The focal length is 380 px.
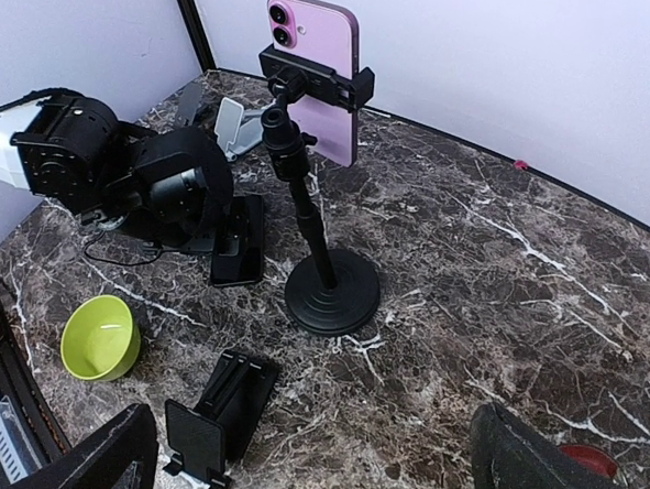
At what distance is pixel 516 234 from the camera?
46.0cm

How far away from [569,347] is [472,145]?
34.9 cm

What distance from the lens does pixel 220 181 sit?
0.294 meters

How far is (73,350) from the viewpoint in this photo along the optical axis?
39.1cm

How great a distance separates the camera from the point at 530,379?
0.348 meters

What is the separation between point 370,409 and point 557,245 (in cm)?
32.2

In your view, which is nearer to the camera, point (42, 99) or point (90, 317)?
point (42, 99)

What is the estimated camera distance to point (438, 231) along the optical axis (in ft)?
1.569

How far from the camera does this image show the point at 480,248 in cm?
45.4

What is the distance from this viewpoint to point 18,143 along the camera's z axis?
207mm

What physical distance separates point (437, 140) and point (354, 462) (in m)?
0.485

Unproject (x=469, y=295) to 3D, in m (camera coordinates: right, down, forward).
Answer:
(0.169, 0.060, 0.419)

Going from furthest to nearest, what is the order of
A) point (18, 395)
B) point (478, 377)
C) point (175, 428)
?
point (18, 395)
point (478, 377)
point (175, 428)

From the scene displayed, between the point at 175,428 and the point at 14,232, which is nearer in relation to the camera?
the point at 175,428

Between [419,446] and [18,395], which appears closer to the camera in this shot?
[419,446]

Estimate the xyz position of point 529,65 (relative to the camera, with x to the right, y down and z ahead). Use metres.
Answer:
(0.289, -0.248, 0.435)

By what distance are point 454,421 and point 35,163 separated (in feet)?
1.442

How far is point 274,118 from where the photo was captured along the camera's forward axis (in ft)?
0.792

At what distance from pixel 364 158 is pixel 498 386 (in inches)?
15.10

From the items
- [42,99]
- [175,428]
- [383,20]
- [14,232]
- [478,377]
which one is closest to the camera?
[42,99]

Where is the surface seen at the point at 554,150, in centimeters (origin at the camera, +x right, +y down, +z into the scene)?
(35.8, -14.4, 49.9)

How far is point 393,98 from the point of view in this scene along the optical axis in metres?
0.642

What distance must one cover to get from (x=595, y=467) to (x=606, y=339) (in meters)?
0.154
